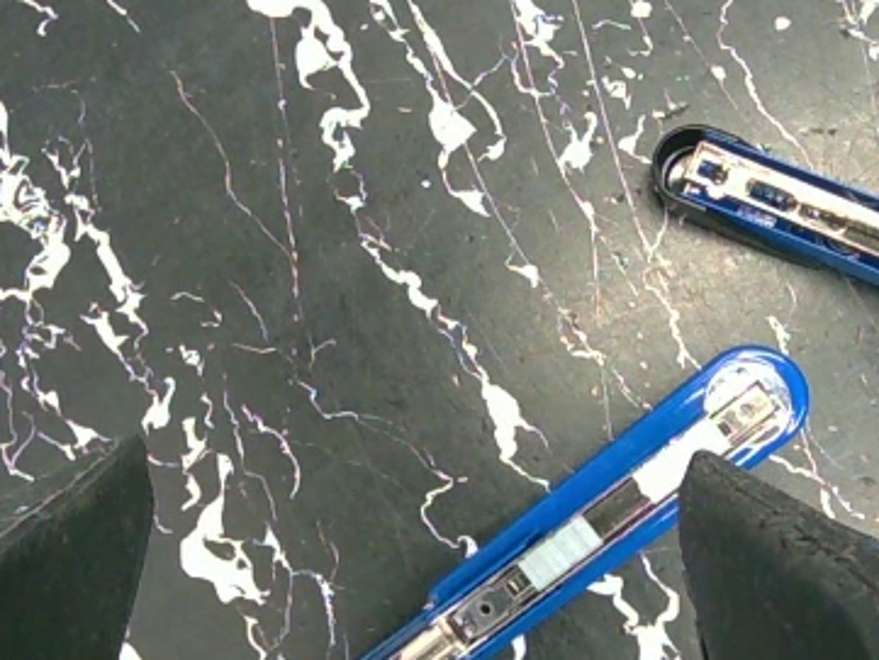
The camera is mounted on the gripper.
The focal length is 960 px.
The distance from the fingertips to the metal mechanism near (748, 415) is 202 millimeters.
